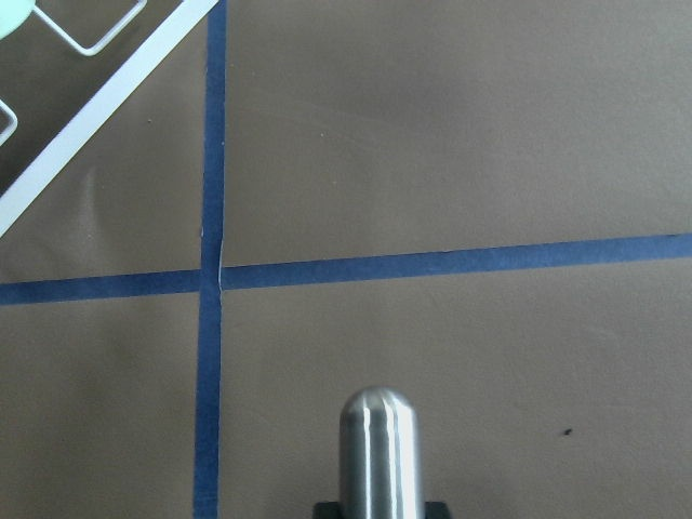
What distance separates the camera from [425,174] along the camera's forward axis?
0.22m

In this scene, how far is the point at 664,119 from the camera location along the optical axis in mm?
210

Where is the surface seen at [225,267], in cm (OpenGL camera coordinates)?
(-5.2, -0.2, -21.4)

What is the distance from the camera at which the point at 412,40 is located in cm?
23.3

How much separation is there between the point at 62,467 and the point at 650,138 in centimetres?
27.5

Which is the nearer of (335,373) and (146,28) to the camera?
(335,373)

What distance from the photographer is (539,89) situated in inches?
8.66

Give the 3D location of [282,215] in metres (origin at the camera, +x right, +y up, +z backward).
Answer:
(-0.028, 0.020, -0.218)

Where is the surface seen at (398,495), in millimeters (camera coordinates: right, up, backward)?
(14, -65, -140)

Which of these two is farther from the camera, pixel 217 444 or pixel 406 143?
pixel 406 143

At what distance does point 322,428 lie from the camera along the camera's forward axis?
0.19 metres

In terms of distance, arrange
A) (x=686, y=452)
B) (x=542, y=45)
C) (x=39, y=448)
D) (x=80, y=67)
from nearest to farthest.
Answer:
(x=686, y=452) < (x=39, y=448) < (x=542, y=45) < (x=80, y=67)

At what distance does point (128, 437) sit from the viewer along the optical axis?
0.658ft

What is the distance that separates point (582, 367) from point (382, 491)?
97mm

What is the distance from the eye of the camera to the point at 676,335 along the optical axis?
0.619 ft

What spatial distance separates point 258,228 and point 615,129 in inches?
6.18

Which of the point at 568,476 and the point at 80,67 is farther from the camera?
the point at 80,67

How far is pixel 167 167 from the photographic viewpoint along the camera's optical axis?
229 mm

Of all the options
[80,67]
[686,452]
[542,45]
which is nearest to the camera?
[686,452]

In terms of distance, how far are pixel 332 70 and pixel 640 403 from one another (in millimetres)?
188

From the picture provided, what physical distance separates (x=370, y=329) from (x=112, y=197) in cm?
13.1

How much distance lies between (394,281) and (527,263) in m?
0.05

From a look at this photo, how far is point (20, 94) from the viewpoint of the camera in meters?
0.25
